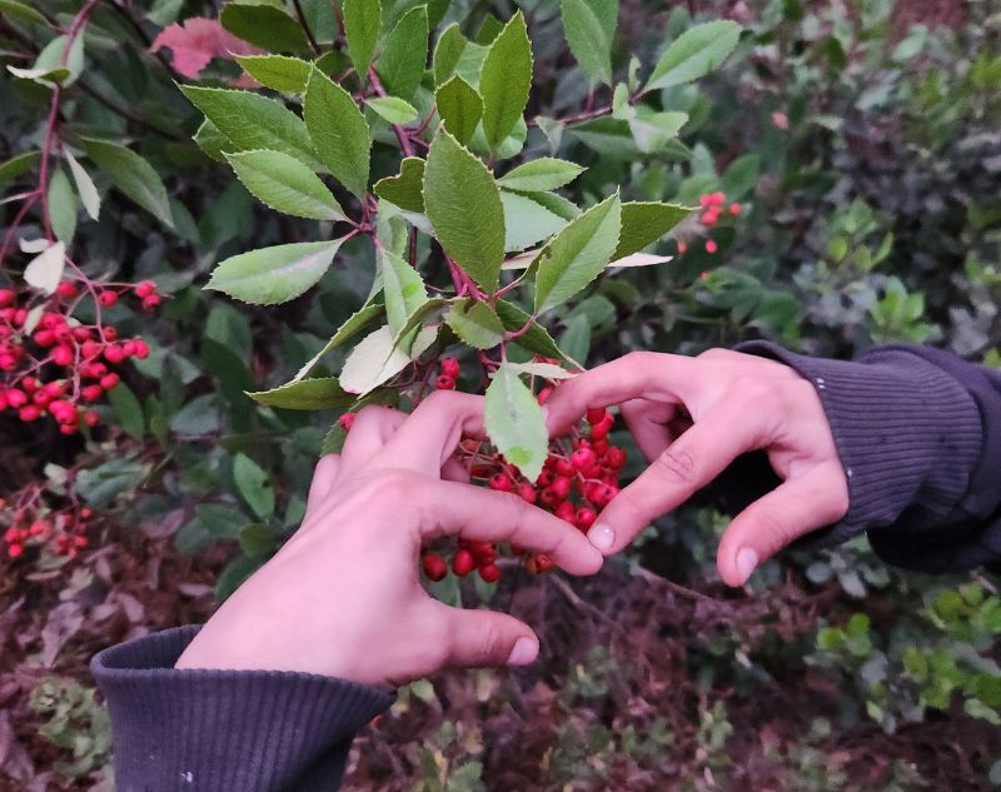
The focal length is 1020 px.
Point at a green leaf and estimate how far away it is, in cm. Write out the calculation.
Location: (464, 209)
Edge pixels: (439, 132), (492, 290)
Size in pixels = √((492 - 439)² + (290 - 132)²) = 167 px
Actual size ≈ 6.3 cm
Distance = focal length × actual size / size in pixels = 1020 × 6.3 / 167 = 38.5 cm
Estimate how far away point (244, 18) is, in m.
0.519
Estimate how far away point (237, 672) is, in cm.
43.2
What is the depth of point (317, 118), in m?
0.409
